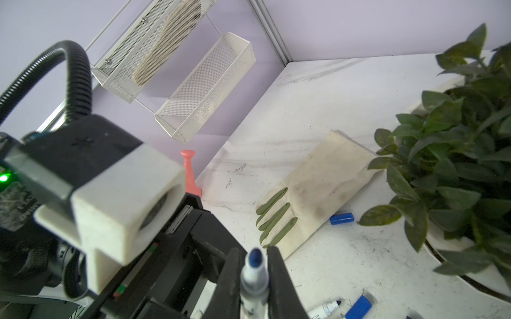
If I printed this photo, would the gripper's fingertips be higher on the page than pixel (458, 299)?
Yes.
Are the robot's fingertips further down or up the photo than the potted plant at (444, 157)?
In the photo, the robot's fingertips appear further down.
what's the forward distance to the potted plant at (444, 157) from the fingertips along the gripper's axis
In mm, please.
The potted plant at (444, 157) lies ahead of the gripper tips, along the gripper axis, by 39 millimeters.
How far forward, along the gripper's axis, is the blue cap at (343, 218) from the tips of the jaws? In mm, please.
Along where the gripper points, the separation between its tips and the blue cap at (343, 218) is 146 millimeters.
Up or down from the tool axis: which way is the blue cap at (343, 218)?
In the gripper frame, pointing straight at the blue cap at (343, 218) requires the gripper to move down.
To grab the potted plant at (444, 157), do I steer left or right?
In the photo, the potted plant at (444, 157) is found to the right of the gripper.
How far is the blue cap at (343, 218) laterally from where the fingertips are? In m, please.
Centering the tool tip on the blue cap at (343, 218) calls for a sideways translation of 0.146 meters to the right.
